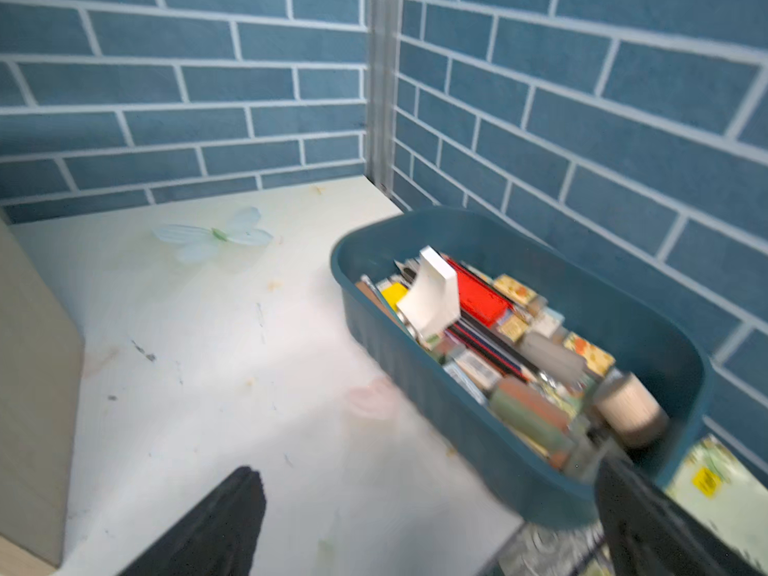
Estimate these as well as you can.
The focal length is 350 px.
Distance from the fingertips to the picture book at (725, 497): 22.8cm.
